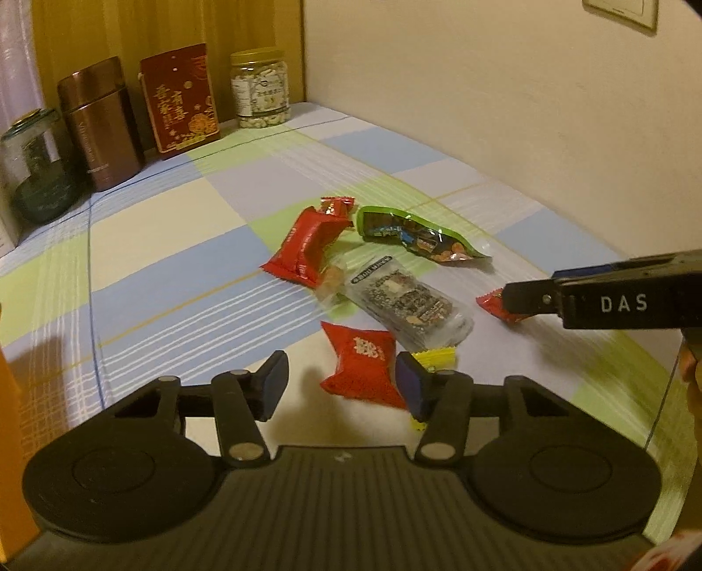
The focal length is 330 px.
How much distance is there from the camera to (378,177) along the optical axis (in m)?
0.37

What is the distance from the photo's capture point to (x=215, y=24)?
1.383 ft

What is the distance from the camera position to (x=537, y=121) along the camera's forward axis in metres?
0.30

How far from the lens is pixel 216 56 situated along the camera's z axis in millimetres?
463

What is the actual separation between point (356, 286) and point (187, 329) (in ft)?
0.41

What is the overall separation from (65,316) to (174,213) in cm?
16.7

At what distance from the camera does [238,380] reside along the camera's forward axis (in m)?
0.10

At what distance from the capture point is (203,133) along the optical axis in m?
0.46

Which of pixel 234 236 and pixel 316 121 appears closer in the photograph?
pixel 234 236

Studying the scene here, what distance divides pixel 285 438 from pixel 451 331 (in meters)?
0.12

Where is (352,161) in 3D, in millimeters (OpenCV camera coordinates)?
(13, -151, 405)

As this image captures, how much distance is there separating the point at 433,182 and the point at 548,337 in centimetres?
22.8

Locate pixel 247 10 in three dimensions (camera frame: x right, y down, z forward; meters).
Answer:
(-0.174, -0.493, 0.436)

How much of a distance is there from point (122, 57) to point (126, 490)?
60.4cm

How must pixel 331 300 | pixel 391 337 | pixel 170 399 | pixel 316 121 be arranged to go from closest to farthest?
pixel 170 399
pixel 391 337
pixel 331 300
pixel 316 121

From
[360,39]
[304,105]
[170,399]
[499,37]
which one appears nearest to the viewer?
[170,399]

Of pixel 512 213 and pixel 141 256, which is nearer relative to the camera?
pixel 141 256

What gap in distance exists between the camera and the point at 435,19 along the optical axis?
32.2cm

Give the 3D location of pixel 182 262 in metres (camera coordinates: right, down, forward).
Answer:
(-0.143, -0.015, 0.270)

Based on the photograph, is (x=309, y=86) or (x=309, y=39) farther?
(x=309, y=86)

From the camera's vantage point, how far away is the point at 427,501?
46 millimetres

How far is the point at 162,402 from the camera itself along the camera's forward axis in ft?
0.25

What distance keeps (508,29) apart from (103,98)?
532 mm
